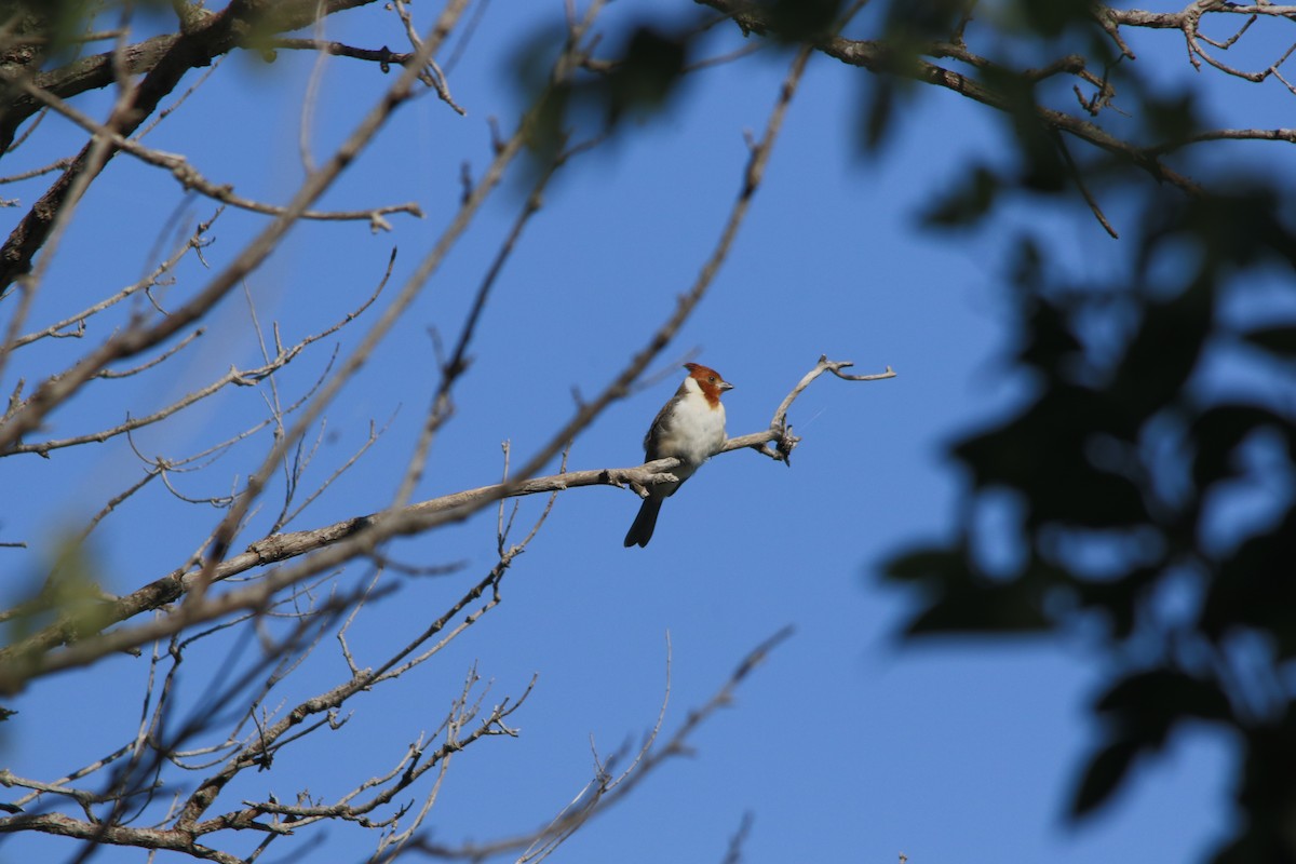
**Question:** Depth to the red-crested cardinal, please.
**Answer:** 171.3 centimeters

**Question:** Please determine how far apart the red-crested cardinal at (682, 441) and point (1250, 245) are.
**Answer:** 116.4 centimeters

**Question:** Report the depth value at point (958, 214).
**Answer:** 59.1 centimeters

**Question:** Tell me the distance from the viewpoint to point (990, 482).
**Answer:** 57.3 centimeters

**Question:** Point (1280, 591) — depth?
**Answer:** 56.0 centimeters

**Question:** Please tell me the depth of point (1250, 245) as seen from the camera.
**Answer:** 56.0 centimeters

**Question:** I'd like to know the distance between point (990, 482) and point (1280, 591).
**Answer:** 9.0 centimeters

